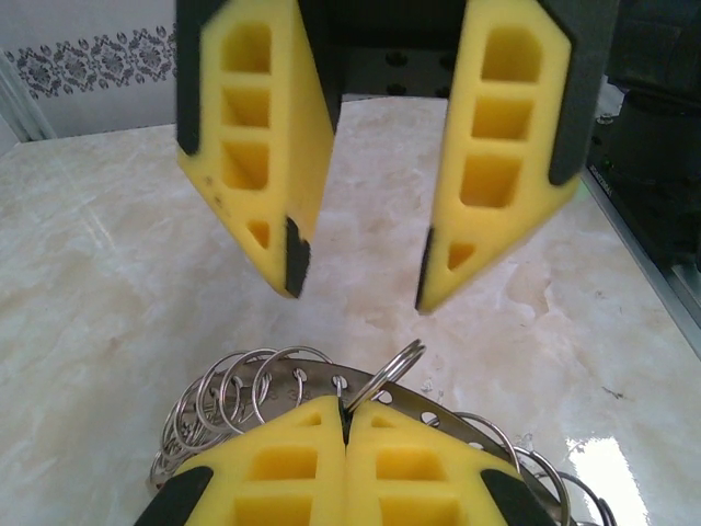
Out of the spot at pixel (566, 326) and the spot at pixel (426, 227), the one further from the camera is the spot at pixel (426, 227).
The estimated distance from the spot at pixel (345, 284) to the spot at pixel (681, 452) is 20.5 cm.
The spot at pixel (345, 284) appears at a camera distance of 31.0 cm.
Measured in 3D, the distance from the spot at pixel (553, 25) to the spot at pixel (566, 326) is 21.7 cm.
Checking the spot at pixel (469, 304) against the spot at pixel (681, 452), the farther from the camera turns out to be the spot at pixel (469, 304).
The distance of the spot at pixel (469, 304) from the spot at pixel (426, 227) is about 8.7 cm.
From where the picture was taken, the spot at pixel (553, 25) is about 7.7 cm away.
